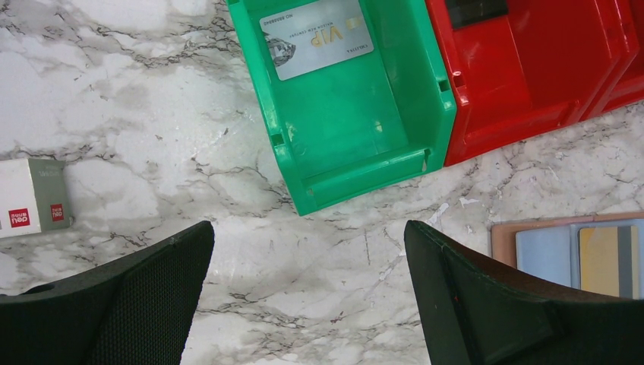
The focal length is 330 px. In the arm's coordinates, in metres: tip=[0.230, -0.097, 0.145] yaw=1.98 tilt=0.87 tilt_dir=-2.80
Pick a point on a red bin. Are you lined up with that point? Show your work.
Red bin: pixel (531, 58)
Spot straight below the gripper: (304, 210)
Error right in the image ≈ 0.196 m
Error up in the image ≈ 0.127 m
Image right, in the arm's axes = (cos(yaw), sin(yaw)) = (cos(1.98), sin(1.98)) = (-0.398, 0.917)
Image up, in the arm's axes = (-sin(yaw), cos(yaw)) = (-0.917, -0.398)
Move = error right × image right + error up × image up = 0.196 × (-0.398, 0.917) + 0.127 × (-0.917, -0.398) = (-0.194, 0.129) m
Target = tip + move = (0.230, -0.097) + (-0.194, 0.129) = (0.036, 0.032) m
Length of the move = √((-0.194)² + 0.129²) = 0.233 m
Lined up (within 0.02 m)? 0.233 ≥ 0.02, so no
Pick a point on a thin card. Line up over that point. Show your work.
Thin card: pixel (316, 34)
Spot straight below the gripper: (304, 210)
Error right in the image ≈ 0.011 m
Error up in the image ≈ 0.147 m
Image right, in the arm's axes = (cos(yaw), sin(yaw)) = (cos(1.98), sin(1.98)) = (-0.398, 0.917)
Image up, in the arm's axes = (-sin(yaw), cos(yaw)) = (-0.917, -0.398)
Move = error right × image right + error up × image up = 0.011 × (-0.398, 0.917) + 0.147 × (-0.917, -0.398) = (-0.139, -0.048) m
Target = tip + move = (0.230, -0.097) + (-0.139, -0.048) = (0.091, -0.145) m
Length of the move = √((-0.139)² + (-0.048)²) = 0.147 m
Lined up before the move (within 0.02 m)? 0.147 ≥ 0.02, so no
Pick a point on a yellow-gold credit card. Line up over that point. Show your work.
Yellow-gold credit card: pixel (609, 245)
Spot straight below the gripper: (304, 210)
Error right in the image ≈ 0.277 m
Error up in the image ≈ -0.037 m
Image right, in the arm's axes = (cos(yaw), sin(yaw)) = (cos(1.98), sin(1.98)) = (-0.398, 0.917)
Image up, in the arm's axes = (-sin(yaw), cos(yaw)) = (-0.917, -0.398)
Move = error right × image right + error up × image up = 0.277 × (-0.398, 0.917) + (-0.037) × (-0.917, -0.398) = (-0.076, 0.269) m
Target = tip + move = (0.230, -0.097) + (-0.076, 0.269) = (0.154, 0.172) m
Length of the move = √((-0.076)² + 0.269²) = 0.280 m
Lined up before the move (within 0.02 m)? 0.280 ≥ 0.02, so no
